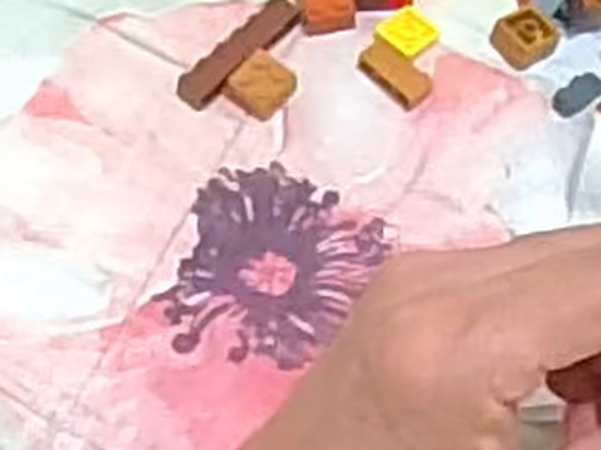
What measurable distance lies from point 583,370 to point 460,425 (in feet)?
0.218

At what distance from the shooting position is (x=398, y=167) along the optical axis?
41.3 centimetres

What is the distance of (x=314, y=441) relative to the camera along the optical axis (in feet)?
0.937

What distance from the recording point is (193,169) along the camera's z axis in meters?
0.413

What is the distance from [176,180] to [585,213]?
125 mm

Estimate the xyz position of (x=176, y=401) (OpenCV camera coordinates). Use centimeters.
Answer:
(-3.5, 5.0, 38.0)

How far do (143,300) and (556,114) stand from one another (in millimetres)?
142

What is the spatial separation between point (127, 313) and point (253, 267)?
0.130 feet

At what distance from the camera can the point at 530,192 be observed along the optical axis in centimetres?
40.4

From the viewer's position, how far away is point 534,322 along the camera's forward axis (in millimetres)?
270

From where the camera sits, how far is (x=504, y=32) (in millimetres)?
427

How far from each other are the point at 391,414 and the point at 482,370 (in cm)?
2.1

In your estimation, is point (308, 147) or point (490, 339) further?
point (308, 147)

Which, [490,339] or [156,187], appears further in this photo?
[156,187]

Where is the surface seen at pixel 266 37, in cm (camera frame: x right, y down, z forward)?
(-1.1, -6.1, 42.6)

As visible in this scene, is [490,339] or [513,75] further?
[513,75]

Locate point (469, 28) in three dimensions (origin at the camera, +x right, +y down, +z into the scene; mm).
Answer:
(56, -66, 435)

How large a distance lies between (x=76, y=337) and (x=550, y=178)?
5.92 inches

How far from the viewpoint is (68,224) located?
396mm

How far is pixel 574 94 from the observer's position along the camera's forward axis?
0.421 metres

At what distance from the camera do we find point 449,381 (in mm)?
269
